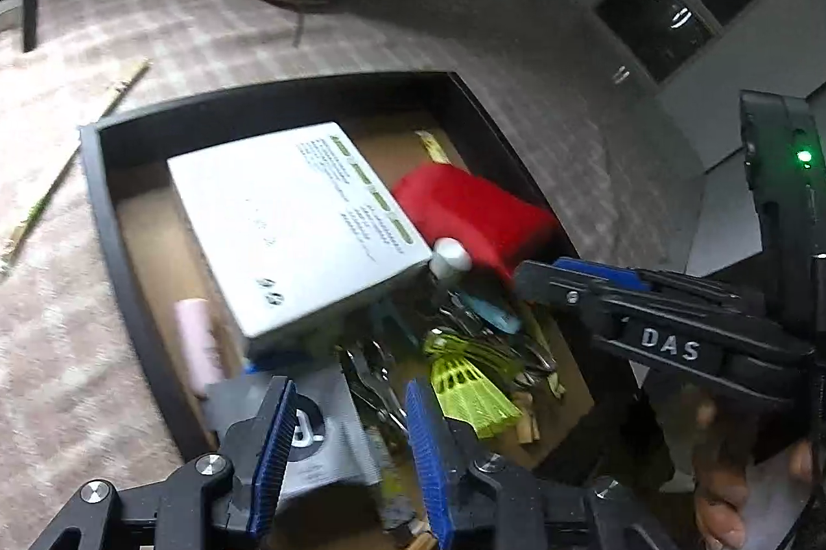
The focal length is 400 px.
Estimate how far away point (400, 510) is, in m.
0.202
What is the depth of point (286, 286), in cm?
19.5
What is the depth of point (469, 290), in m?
0.274
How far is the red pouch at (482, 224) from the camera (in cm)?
27.9
